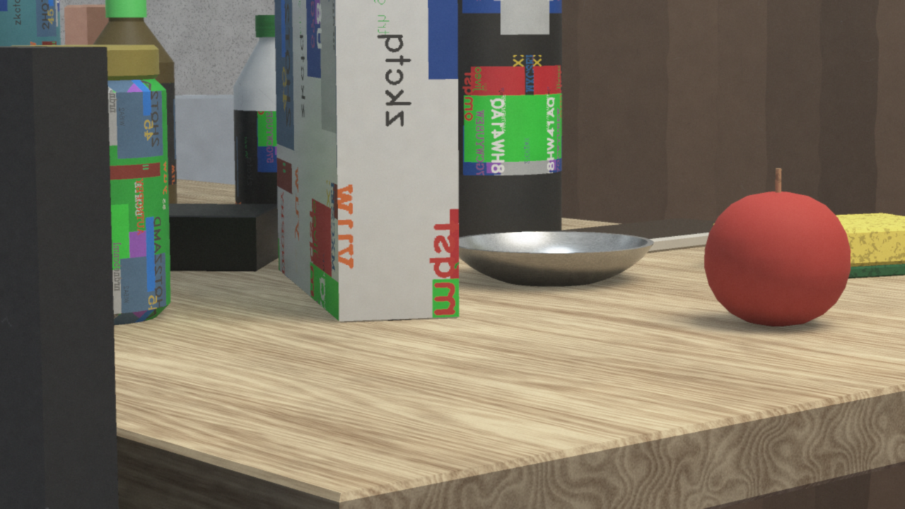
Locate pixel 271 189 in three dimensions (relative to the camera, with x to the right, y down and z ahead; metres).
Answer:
(-0.106, -0.038, 1.140)

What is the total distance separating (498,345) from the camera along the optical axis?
797 millimetres

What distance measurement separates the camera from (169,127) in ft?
4.735

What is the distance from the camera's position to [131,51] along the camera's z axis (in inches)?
33.35

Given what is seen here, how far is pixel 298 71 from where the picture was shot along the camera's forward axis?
0.954 m

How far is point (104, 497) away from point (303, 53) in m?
0.482

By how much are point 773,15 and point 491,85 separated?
1505 millimetres

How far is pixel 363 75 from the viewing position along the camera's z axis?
85.0 centimetres

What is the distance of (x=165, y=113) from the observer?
87.0cm

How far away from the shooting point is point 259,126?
1.138 metres

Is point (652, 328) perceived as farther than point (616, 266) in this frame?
No

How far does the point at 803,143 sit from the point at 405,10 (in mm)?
1807

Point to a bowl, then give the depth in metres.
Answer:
[552,264], 0.952 metres

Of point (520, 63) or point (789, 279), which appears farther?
point (520, 63)

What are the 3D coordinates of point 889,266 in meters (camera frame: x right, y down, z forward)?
(0.226, 0.006, 1.010)

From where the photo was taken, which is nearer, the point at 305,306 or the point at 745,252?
the point at 745,252

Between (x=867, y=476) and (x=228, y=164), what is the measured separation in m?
1.176

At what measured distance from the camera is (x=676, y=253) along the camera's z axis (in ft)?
3.676
